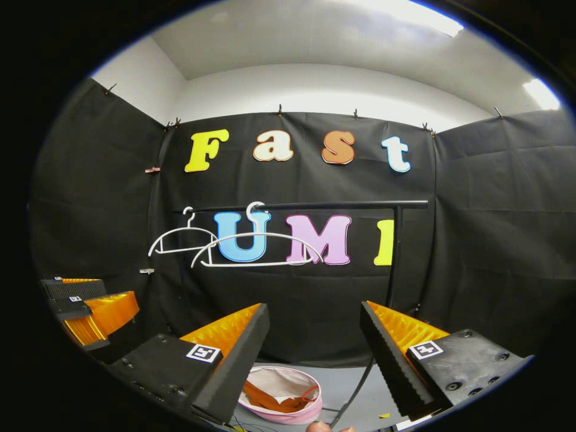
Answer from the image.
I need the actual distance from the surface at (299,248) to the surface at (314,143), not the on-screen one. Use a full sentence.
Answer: The distance of the surface at (299,248) from the surface at (314,143) is about 722 mm.
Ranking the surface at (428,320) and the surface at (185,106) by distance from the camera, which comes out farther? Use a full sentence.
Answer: Between the surface at (428,320) and the surface at (185,106), the object deeper in the scene is the surface at (185,106).
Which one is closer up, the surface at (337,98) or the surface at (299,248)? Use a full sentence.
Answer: Depth-wise, of the surface at (337,98) and the surface at (299,248), the nearer is the surface at (299,248).
